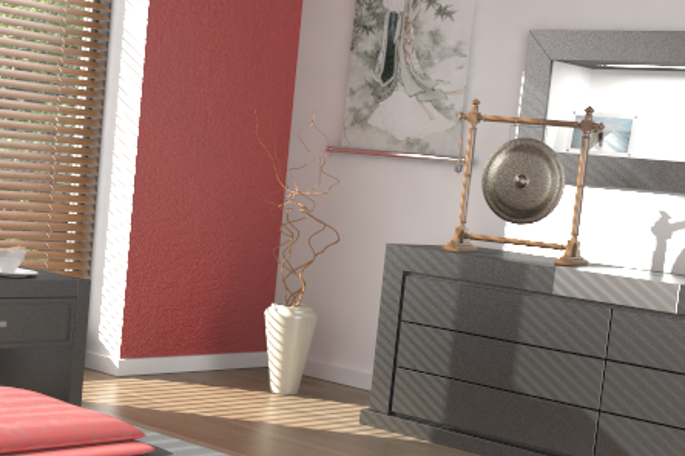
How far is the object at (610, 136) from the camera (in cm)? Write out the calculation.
Edge pixels: (571, 133), (632, 133)
True size ≈ 20.8 cm
Apparent size = 632 − 571 = 61 px
Focal length ≈ 1370 px
Depth = focal length × true size / apparent size = 1370 × 20.8 / 61 = 467.1 cm
